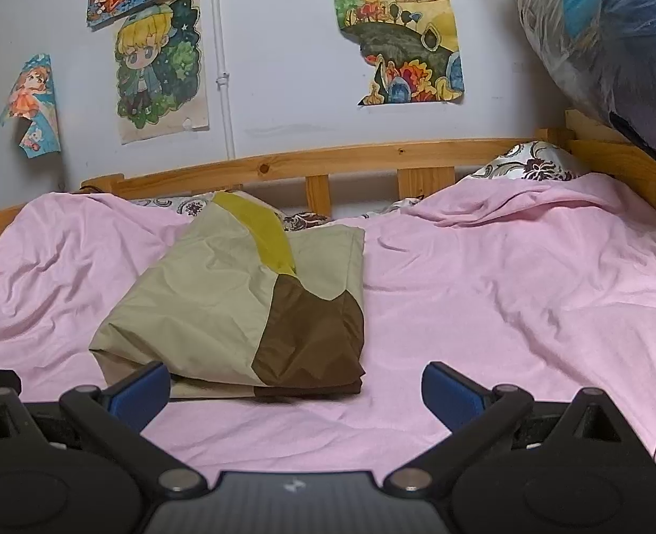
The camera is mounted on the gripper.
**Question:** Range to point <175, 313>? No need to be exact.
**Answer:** I'd say 35 centimeters.

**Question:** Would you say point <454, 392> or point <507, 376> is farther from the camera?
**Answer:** Point <507, 376> is the farther one.

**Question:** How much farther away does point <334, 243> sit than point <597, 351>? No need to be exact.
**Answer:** 24 centimeters farther.

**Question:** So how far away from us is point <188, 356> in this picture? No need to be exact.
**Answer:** That's 32 centimeters.

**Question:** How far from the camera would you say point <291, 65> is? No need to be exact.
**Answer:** About 79 centimeters from the camera.

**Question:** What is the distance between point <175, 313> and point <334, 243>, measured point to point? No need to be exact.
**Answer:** My estimate is 23 centimeters.

